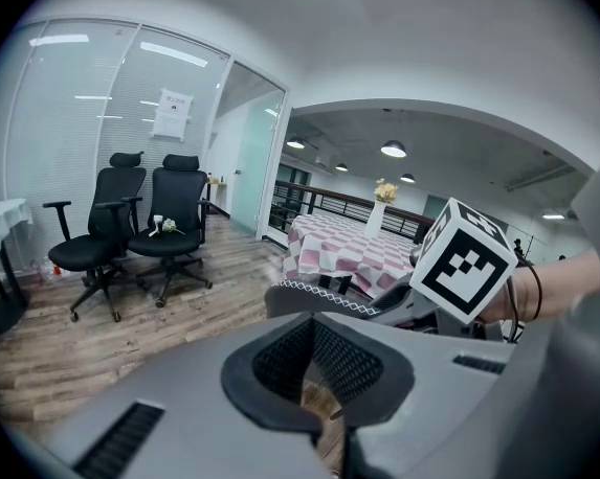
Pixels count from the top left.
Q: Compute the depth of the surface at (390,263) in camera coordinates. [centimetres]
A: Somewhere near 58.9 cm.
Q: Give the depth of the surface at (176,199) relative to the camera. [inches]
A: It's roughly 47.7 in from the lens.
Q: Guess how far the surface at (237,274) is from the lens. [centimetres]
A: The camera is 156.2 cm from the surface at (237,274).
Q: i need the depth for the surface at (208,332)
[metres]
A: It's roughly 0.879 m from the lens.
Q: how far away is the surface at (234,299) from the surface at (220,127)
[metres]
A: Close to 4.327 m.
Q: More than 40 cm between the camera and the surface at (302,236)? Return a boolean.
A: true
